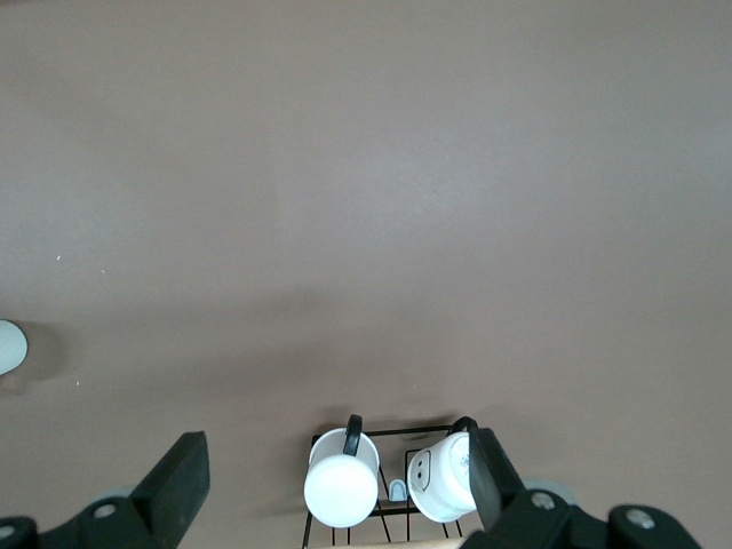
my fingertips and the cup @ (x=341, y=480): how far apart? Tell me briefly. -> 15.6 inches in a straight line.
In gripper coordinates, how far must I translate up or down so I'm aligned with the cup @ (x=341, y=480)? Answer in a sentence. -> Move the gripper 8.6 inches down.
